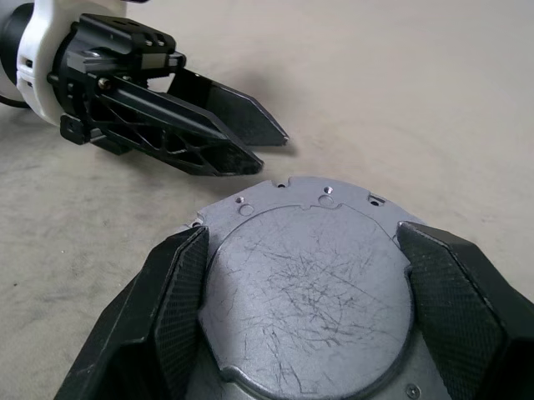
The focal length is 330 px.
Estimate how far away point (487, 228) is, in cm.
14.3
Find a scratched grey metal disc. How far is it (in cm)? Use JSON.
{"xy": [306, 312], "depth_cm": 8.2}
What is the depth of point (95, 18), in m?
0.133
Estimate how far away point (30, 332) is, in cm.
11.9
